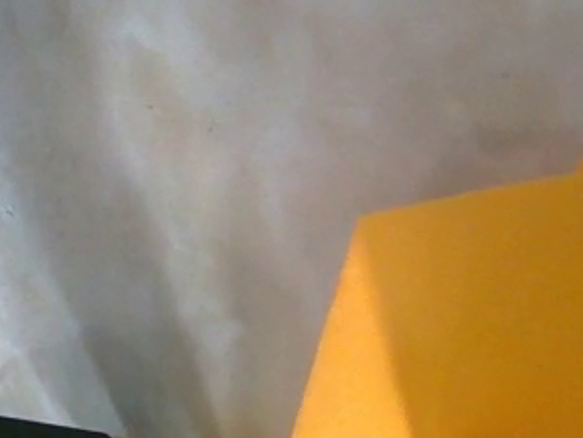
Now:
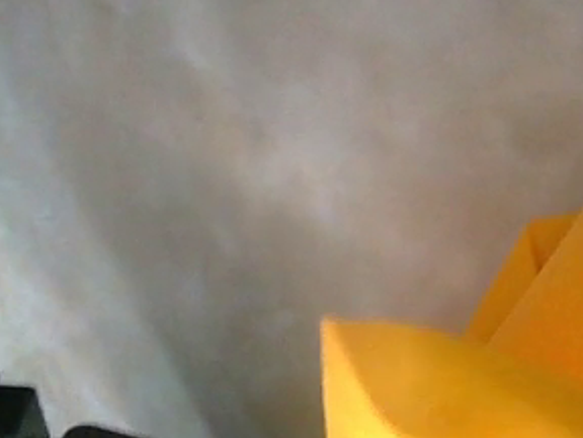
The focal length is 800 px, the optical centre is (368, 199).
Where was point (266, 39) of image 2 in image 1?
[215, 15]
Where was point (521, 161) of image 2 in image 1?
[482, 153]
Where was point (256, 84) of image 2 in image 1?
[205, 65]
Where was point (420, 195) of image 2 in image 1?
[372, 193]
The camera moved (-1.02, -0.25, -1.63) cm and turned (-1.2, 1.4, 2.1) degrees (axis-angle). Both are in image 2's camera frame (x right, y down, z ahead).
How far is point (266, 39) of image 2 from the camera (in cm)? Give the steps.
In image 1: (215, 15)
Lens distortion: small
Corrected for the turn = (215, 15) rotated by (1.2, -1.4, -2.1) degrees = (187, 2)
Disparity in x = 187 − 266 = -79 px
Pixels from centre = 187 − 368 = -181 px
Depth = (focal length × move right − pixels from centre × move ahead) ÷ disparity = (800 × (-1.02) − (-181) × (-1.63)) ÷ (-79) = (-816 − 295.03) ÷ (-79) = -1111.03 ÷ (-79) = 14.1 cm
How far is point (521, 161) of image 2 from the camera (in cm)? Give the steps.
In image 1: (482, 153)
Lens distortion: small
Corrected for the turn = (482, 153) rotated by (1.2, -1.4, -2.1) degrees = (460, 133)
Disparity in x = 460 − 521 = -61 px
Pixels from centre = 460 − 368 = 92 px
Depth = (focal length × move right − pixels from centre × move ahead) ÷ disparity = (800 × (-1.02) − 92 × (-1.63)) ÷ (-61) = (-816 − (-149.96)) ÷ (-61) = -666.04 ÷ (-61) = 10.9 cm
